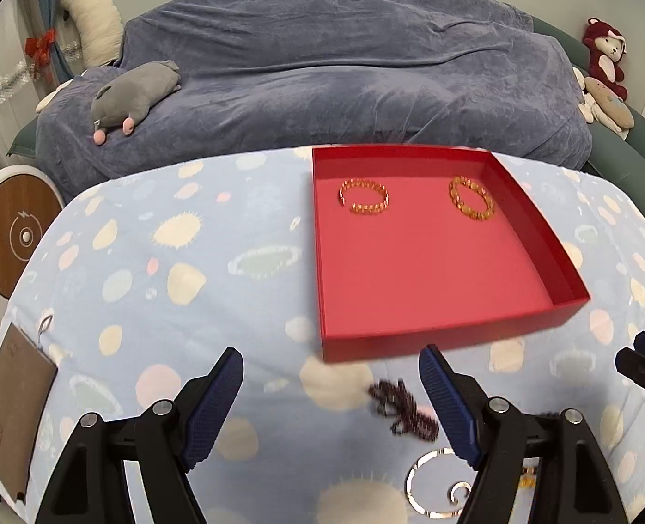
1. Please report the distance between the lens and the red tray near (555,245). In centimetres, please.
approximately 21.5 cm
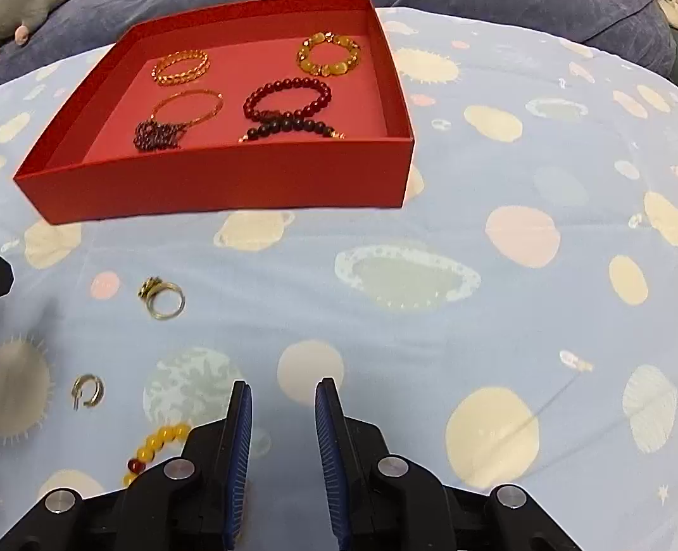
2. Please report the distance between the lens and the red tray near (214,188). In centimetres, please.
approximately 20.3 cm
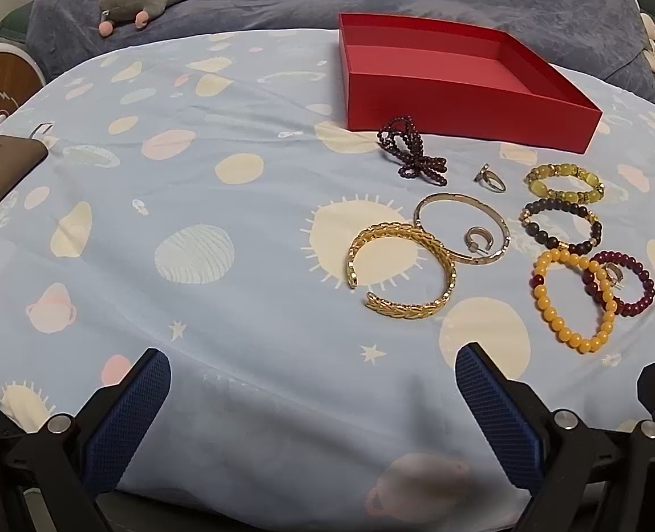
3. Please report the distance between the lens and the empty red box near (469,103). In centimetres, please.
approximately 23.9 cm
